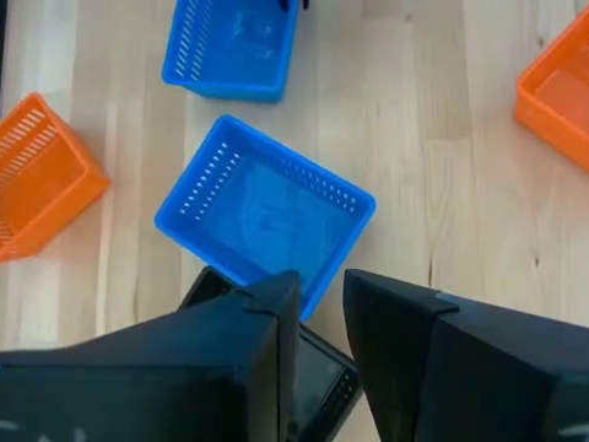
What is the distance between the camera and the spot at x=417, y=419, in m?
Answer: 0.067
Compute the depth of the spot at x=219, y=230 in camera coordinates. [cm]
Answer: 39.3
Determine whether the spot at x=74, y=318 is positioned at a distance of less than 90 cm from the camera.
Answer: yes
